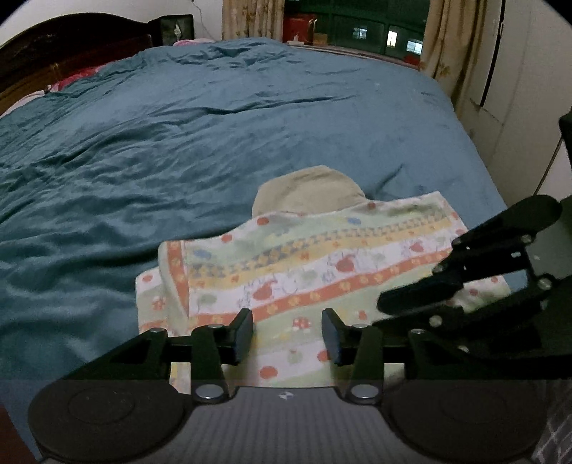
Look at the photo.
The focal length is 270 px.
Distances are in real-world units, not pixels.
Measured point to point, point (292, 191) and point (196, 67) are 108 cm apart.
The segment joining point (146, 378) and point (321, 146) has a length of 37 cm.
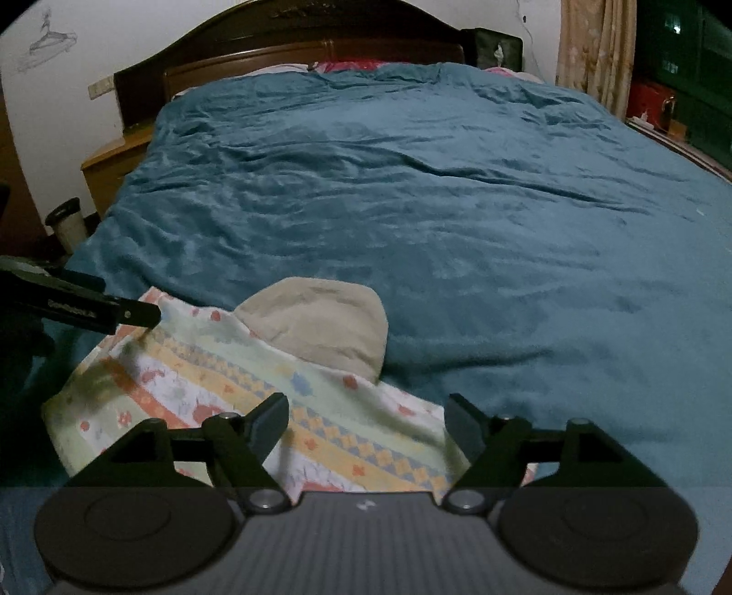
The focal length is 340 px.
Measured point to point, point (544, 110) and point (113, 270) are 120 cm apart.
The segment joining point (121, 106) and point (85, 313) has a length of 196 cm.
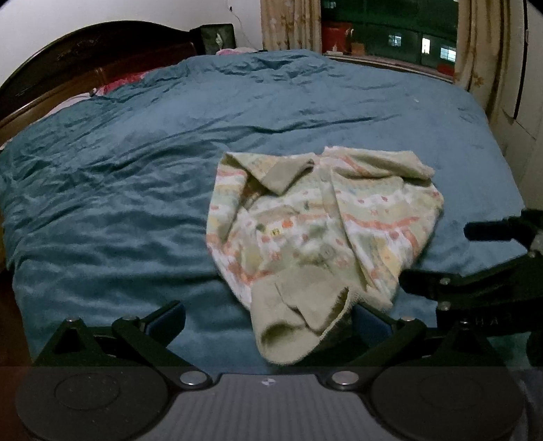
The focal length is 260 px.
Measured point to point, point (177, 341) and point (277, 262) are 12 cm apart.
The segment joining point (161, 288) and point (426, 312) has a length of 27 cm.
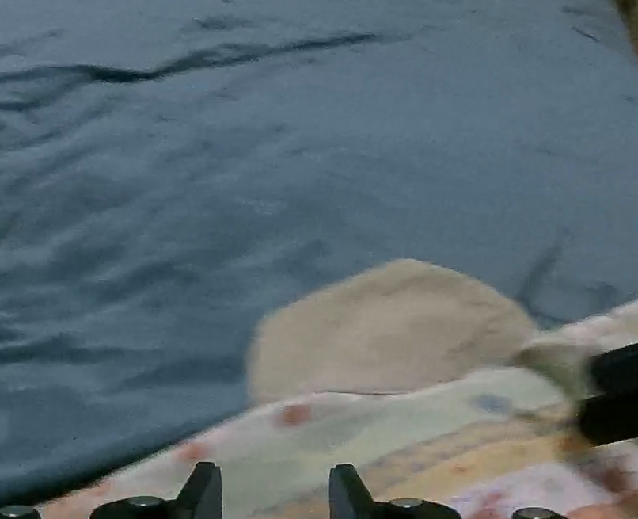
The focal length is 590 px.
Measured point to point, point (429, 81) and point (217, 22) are 25 cm apart.
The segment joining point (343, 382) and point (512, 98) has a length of 39 cm.
